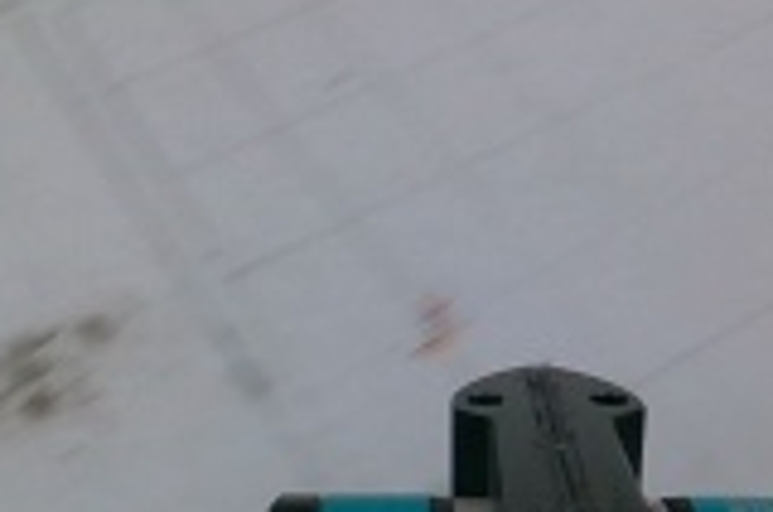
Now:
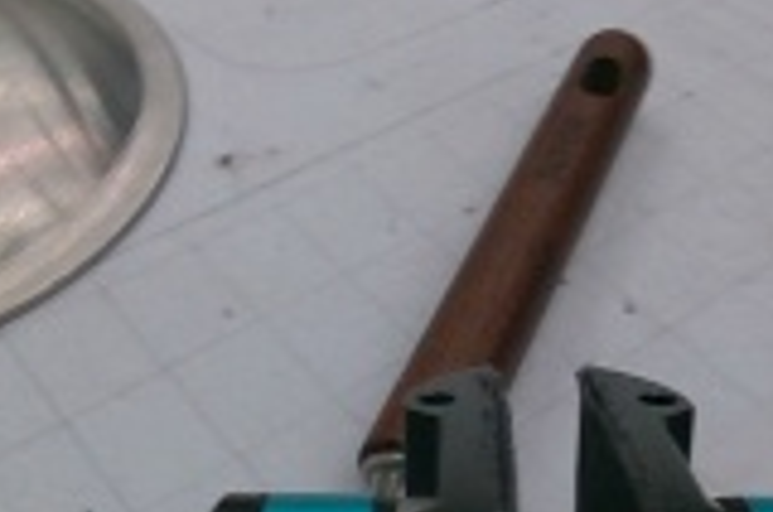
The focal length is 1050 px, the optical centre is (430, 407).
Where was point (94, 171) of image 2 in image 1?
out of view
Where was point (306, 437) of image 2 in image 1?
[544, 26]
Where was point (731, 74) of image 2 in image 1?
out of view
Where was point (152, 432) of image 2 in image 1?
[398, 16]
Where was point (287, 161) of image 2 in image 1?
out of view
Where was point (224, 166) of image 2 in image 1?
out of view
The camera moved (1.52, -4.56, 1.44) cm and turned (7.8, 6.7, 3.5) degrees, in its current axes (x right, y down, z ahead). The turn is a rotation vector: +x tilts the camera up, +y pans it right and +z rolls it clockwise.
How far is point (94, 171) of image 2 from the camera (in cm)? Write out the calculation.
Match in image 1: out of view, so can't triangulate
Depth ≈ 20.9 cm
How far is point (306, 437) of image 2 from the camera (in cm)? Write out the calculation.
Match in image 1: (544, 26)
Lens distortion: small
Corrected for the turn = (544, 26) rotated by (-7.8, -6.7, -3.5) degrees = (400, 180)
Parallax in y = 180 - 437 = -257 px
Pixels from centre = 180 - 407 = -227 px
Depth = (focal length × move down - pixels from centre × move ahead) / parallax = (1050 × (-4.56) - (-227) × 1.44) / (-257) = (-4788 - (-326.88)) / (-257) = -4461.12 / (-257) = 17.4 cm
